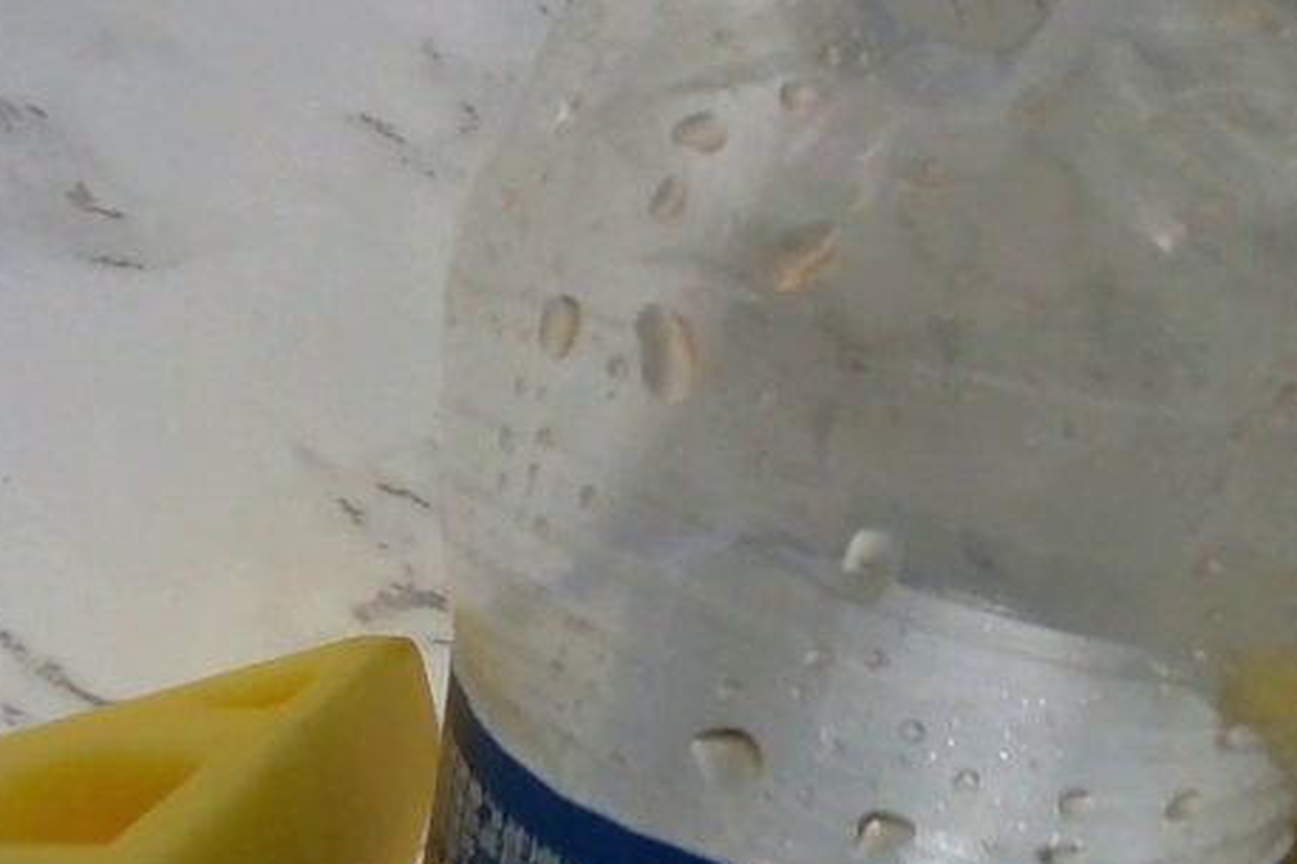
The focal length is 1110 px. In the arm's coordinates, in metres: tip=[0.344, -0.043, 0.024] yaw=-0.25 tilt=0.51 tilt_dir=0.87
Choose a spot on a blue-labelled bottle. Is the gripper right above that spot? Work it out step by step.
Blue-labelled bottle: pixel (904, 641)
Spot straight below the gripper: (825, 700)
Offset right in the image ≈ -0.002 m
Offset up in the image ≈ 0.014 m
Image right, in the arm's axes = (cos(yaw), sin(yaw)) = (cos(-0.25), sin(-0.25)) = (0.969, -0.247)
Image up, in the arm's axes = (-sin(yaw), cos(yaw)) = (0.247, 0.969)
Move = offset right · image right + offset up · image up = -0.002 · (0.969, -0.247) + 0.014 · (0.247, 0.969) = (0.002, 0.014) m
New position = tip + move = (0.344, -0.043) + (0.002, 0.014) = (0.346, -0.029) m
Length of the move = √(0.002² + 0.014²) = 0.014 m
Lined up (within 0.02 m)? 0.014 < 0.02, so yes
